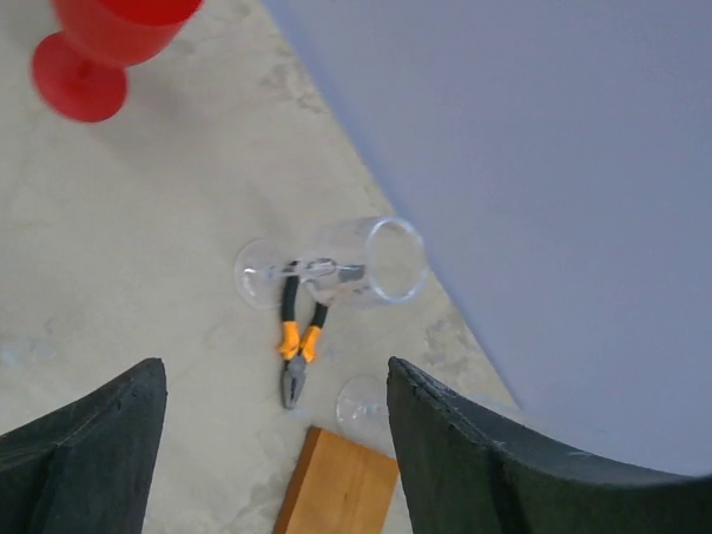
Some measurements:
lateral delta fingertips to the red goblet at 122,25
(in cm) Use a full sentence. The lateral move that lines the hand up with the red goblet at 122,25 is 8.4 cm to the left.
Along the tool's pointing axis, how far past the tip is the red goblet at 122,25? (in cm) Use a full sentence. Only counting the approach direction, the red goblet at 122,25 is forward of the fingertip plane by 20.3 cm.
Where does the pliers at 296,349 sit laterally compared with the fingertips? (in cm) Use a full sentence. The off-center distance of the pliers at 296,349 from the gripper centerline is 1.5 cm to the right.
Report the depth value at the pliers at 296,349. (in cm) Use a full sentence. The pliers at 296,349 sits 49.7 cm from the camera.
